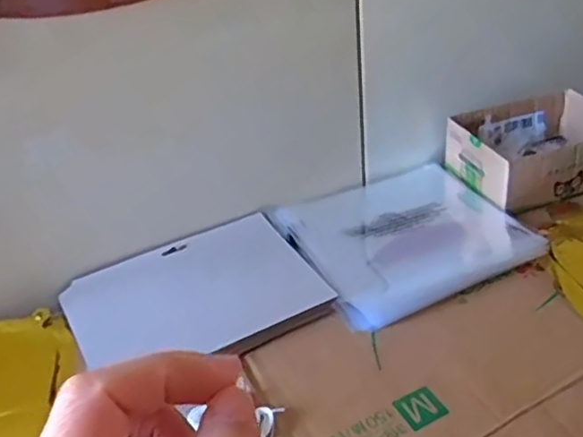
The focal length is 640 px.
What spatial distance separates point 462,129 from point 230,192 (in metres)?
0.277

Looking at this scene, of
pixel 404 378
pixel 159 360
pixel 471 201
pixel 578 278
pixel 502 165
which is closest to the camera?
pixel 159 360

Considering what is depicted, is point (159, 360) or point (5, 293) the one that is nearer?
point (159, 360)

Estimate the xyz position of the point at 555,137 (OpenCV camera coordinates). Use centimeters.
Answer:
(35.3, -10.8, 80.8)

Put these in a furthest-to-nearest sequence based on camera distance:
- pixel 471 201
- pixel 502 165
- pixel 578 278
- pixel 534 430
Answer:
pixel 471 201, pixel 502 165, pixel 578 278, pixel 534 430

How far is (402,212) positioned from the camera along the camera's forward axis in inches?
27.64

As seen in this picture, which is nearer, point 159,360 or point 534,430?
point 159,360

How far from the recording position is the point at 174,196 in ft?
2.439

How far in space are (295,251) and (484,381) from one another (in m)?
0.236

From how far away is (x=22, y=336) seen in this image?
627 millimetres

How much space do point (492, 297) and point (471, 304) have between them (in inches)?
0.91

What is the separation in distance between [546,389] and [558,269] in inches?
6.22

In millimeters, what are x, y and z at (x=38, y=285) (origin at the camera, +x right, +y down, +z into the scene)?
(-244, 68, 691)

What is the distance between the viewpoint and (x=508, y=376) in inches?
20.04

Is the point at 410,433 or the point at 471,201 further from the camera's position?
the point at 471,201

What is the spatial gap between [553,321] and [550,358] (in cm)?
5.1

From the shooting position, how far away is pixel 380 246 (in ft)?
2.136

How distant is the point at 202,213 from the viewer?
758 mm

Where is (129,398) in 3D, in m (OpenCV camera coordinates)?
(-0.040, 0.047, 0.173)

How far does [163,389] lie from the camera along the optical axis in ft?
0.581

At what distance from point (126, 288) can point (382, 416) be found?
0.949 ft

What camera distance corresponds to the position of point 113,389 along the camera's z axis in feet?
0.558

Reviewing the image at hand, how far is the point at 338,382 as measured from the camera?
52.6 cm
